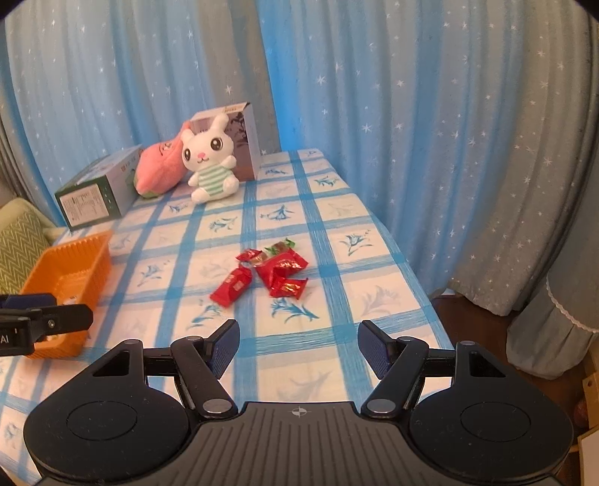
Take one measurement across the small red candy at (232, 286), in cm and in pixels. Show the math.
Actual size ≈ 6.5 cm
Edges: (218, 303), (249, 268)
Size in pixels = sqrt((249 - 218)^2 + (303 - 268)^2) = 47 px
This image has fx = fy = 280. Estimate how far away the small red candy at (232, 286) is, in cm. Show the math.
Distance from the camera = focal length * actual size / size in pixels = 280 * 6.5 / 47 = 38.7 cm
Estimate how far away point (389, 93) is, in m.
0.658
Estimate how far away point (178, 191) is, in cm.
67.9
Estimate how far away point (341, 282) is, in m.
0.387
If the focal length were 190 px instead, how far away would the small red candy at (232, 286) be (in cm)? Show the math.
Distance from the camera = focal length * actual size / size in pixels = 190 * 6.5 / 47 = 26.3 cm
